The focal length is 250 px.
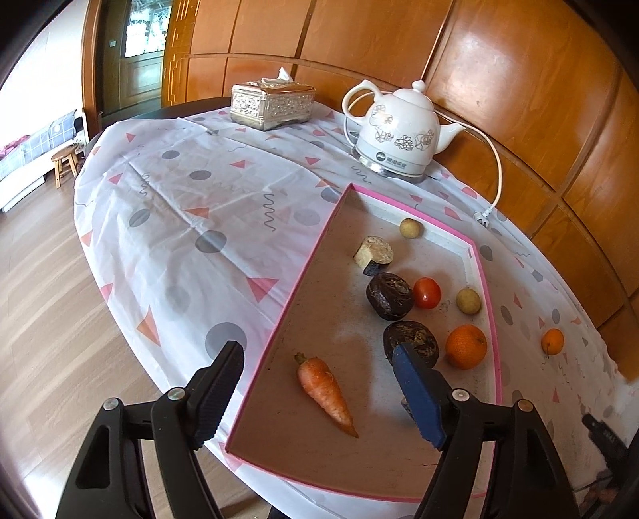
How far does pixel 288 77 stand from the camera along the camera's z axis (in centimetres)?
40.3

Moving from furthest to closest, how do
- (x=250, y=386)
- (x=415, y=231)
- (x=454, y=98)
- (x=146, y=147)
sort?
(x=454, y=98) → (x=146, y=147) → (x=415, y=231) → (x=250, y=386)

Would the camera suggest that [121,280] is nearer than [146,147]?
Yes

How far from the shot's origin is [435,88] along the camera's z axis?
36.3 centimetres

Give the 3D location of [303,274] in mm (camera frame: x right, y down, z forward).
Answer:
(-10, -3, 177)

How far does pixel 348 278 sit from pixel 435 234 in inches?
6.02

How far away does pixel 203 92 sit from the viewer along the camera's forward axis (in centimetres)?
78.0

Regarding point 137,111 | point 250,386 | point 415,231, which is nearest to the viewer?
point 250,386

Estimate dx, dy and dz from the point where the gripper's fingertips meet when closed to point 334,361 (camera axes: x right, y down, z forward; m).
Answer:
(0.012, 0.024, 0.035)

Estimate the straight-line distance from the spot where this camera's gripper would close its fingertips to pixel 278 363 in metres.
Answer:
0.042

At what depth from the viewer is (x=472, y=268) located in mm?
259

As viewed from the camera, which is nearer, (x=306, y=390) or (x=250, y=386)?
(x=250, y=386)

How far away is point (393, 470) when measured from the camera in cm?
12.1

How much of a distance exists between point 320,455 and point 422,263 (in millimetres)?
218

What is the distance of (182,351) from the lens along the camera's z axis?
0.156 metres

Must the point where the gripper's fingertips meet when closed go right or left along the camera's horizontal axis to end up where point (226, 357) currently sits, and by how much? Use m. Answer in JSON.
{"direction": "left", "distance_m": 0.038}

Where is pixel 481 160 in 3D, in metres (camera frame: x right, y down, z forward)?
(0.348, -0.250, 0.392)

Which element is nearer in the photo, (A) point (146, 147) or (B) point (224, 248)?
(B) point (224, 248)

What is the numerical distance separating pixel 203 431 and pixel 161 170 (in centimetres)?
34.8

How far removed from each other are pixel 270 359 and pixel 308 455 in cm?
6.7

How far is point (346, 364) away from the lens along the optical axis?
16.7 centimetres

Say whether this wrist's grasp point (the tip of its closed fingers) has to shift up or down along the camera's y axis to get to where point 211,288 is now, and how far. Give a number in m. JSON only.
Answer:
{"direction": "up", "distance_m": 0.027}

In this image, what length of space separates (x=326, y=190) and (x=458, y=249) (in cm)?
19.2

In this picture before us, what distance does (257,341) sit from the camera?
0.538ft

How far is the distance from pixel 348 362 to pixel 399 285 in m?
0.075

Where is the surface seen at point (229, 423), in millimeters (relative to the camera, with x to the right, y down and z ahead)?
(-59, 98, 138)

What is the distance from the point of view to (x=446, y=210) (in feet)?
1.090
